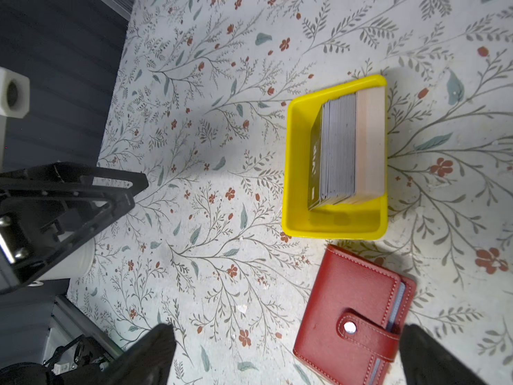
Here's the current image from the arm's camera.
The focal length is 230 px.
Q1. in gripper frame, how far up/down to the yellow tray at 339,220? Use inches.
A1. The gripper's vertical error to the yellow tray at 339,220, expressed in its own frame, is 1.3 inches down.

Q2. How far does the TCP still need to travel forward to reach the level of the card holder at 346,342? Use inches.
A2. The forward distance from the fingertips along the gripper's pointing direction to the card holder at 346,342 is 2.7 inches.

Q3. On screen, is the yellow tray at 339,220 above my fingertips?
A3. Yes.

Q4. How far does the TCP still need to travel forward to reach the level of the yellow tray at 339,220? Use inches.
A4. The forward distance from the fingertips along the gripper's pointing direction to the yellow tray at 339,220 is 5.6 inches.

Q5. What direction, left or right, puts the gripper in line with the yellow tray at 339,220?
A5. Relative to the end effector, the yellow tray at 339,220 falls on the right.

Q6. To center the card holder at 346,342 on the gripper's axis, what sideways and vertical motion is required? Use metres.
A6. Aligning the claw with the card holder at 346,342 in the tool frame takes 0.053 metres to the right and 0.104 metres down.

